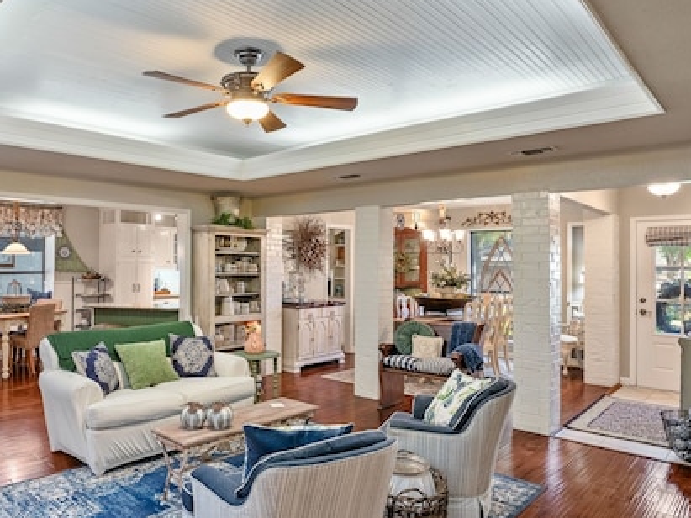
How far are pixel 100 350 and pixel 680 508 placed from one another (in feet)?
13.1

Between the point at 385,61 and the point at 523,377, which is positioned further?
the point at 523,377

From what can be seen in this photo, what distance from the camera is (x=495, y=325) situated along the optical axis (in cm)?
749

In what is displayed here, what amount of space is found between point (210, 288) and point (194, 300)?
0.30m

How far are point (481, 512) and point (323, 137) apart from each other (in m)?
3.51

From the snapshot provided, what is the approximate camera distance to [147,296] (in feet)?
29.1

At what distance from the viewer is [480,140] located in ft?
13.9

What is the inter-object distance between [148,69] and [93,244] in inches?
261

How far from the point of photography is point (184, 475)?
3224 mm

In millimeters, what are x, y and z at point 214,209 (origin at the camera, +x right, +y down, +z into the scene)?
(-1701, -636, 6832)

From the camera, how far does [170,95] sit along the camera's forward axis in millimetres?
3821

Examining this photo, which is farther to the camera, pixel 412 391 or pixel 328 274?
pixel 328 274

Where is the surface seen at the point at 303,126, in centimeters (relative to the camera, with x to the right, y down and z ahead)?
(-39, -116, 485)

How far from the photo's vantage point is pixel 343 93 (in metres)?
3.94

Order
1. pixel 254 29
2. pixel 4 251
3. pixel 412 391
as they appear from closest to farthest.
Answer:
1. pixel 254 29
2. pixel 412 391
3. pixel 4 251

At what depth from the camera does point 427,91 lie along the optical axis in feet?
13.1

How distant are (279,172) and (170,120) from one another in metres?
1.37

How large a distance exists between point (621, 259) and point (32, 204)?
8.36 metres

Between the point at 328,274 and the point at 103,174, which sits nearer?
the point at 103,174

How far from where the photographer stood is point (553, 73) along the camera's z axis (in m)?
3.68

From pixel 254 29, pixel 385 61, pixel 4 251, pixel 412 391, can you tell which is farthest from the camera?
pixel 4 251

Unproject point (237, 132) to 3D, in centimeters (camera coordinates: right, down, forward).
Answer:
(-99, -114, 486)

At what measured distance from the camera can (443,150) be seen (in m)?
4.47
